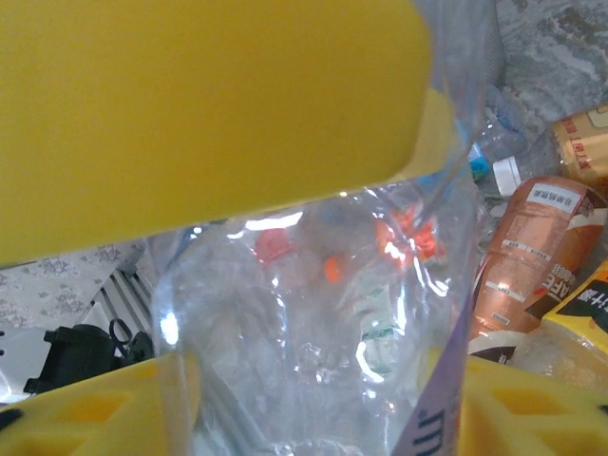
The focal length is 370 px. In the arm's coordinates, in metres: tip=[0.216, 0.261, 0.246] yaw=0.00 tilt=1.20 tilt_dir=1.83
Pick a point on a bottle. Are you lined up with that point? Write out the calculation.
Bottle: pixel (566, 349)
Spot straight below the gripper: (484, 449)
Gap right in the image ≈ 0.059 m
Gap up in the image ≈ 0.043 m
Image right, in the arm's axes = (cos(yaw), sin(yaw)) = (cos(0.00), sin(0.00)) = (1.000, 0.000)
Image up, in the arm's axes = (-sin(yaw), cos(yaw)) = (0.000, 1.000)
Move = gap right · image right + gap up · image up = 0.059 · (1.000, 0.000) + 0.043 · (0.000, 1.000) = (0.059, 0.043) m
New position = tip + move = (0.216, 0.261) + (0.059, 0.043) = (0.275, 0.304) m
Distance to move = √(0.059² + 0.043²) = 0.073 m
Lined up (within 0.02 m)? 0.073 ≥ 0.02, so no
